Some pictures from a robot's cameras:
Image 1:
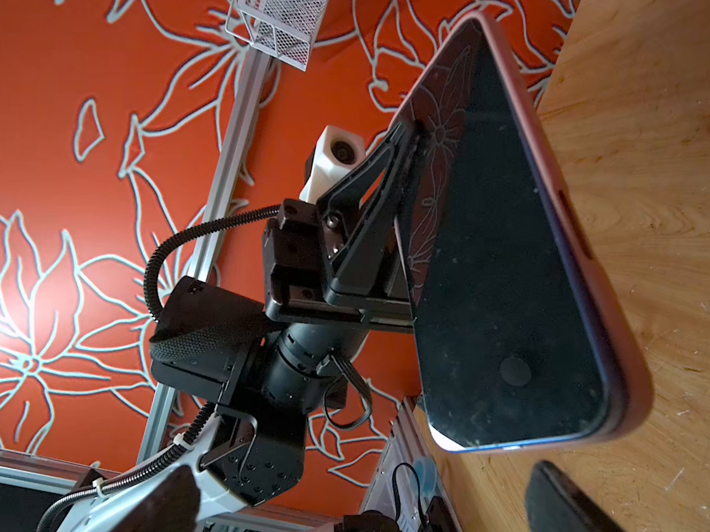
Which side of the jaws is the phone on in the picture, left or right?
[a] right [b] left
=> a
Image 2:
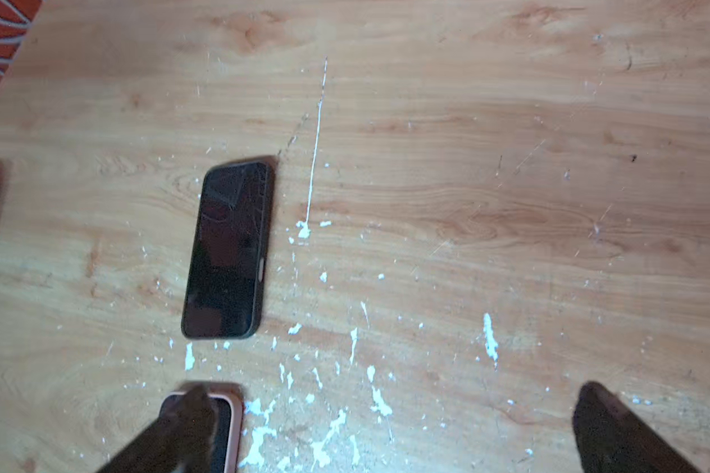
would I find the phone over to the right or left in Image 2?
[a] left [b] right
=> a
